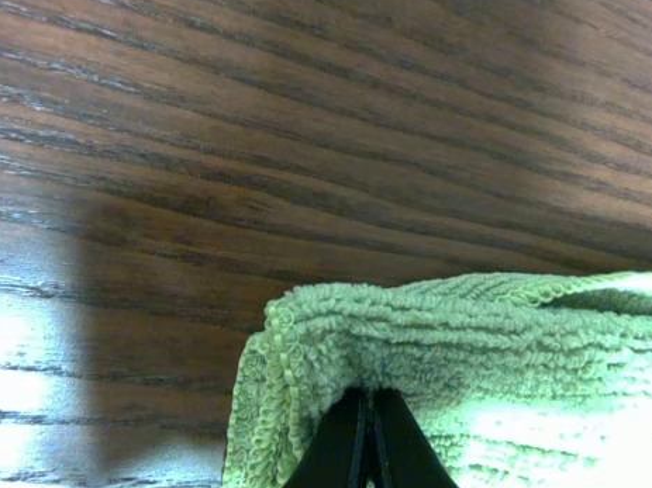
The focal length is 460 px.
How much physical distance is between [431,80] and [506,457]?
0.273 feet

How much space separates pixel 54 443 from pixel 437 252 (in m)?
0.079

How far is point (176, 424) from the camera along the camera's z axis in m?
0.088

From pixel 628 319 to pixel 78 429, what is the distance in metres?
0.117

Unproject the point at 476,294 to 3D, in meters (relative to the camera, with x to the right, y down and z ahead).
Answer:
(0.032, 0.011, 0.096)

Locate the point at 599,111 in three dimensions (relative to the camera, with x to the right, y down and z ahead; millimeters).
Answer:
(63, -31, 101)

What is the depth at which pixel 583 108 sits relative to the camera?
0.325 ft

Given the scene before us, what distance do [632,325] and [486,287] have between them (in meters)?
0.037

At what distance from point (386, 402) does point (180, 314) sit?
0.129 feet

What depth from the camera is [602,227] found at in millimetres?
108

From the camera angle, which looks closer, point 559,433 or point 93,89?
point 93,89

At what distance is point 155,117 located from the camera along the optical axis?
0.076 meters

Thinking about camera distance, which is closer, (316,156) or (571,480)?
(316,156)

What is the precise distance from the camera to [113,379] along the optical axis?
0.270ft

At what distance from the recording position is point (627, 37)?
9.9 centimetres

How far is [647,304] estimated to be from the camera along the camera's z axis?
10.8 centimetres

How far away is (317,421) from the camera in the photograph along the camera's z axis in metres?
0.081

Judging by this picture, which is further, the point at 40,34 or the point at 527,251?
the point at 527,251

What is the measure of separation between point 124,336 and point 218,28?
54mm

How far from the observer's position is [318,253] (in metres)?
0.088

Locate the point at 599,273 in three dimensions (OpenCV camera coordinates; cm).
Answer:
(7.0, 0.8, 11.1)
